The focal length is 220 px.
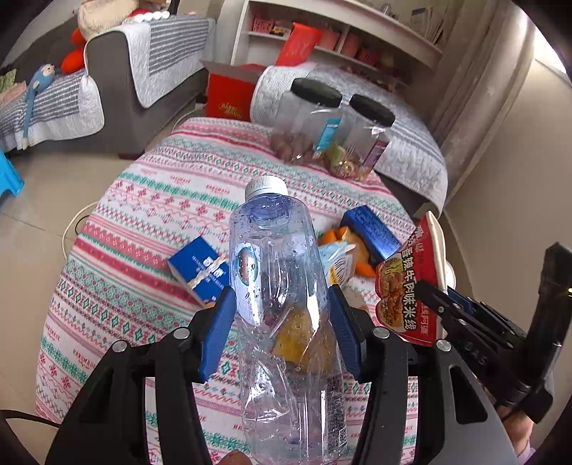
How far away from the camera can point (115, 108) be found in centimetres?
46.7

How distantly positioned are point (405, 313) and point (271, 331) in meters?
0.157

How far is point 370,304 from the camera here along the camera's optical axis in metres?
0.292

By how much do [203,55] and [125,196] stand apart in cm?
98.6

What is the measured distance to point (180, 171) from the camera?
34.3 centimetres

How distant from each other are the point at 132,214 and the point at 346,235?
0.326 metres

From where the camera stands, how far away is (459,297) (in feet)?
0.496

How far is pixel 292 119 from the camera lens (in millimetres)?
343

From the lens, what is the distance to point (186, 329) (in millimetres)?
77

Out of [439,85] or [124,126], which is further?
[439,85]

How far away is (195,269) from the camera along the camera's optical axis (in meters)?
0.240

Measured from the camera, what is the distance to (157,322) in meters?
0.209

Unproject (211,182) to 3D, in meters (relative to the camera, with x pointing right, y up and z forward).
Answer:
(-0.116, 0.088, 0.342)

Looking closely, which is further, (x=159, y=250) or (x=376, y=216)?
(x=376, y=216)

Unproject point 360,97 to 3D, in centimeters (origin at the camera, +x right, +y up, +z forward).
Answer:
(15.0, 26.5, 33.9)

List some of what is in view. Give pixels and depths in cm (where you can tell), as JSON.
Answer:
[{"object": "clear empty plastic bottle", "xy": [279, 286]}, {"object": "grey sofa", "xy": [143, 79], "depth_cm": 45.9}]

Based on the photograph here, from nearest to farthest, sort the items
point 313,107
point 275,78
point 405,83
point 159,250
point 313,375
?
point 313,375 < point 159,250 < point 313,107 < point 275,78 < point 405,83
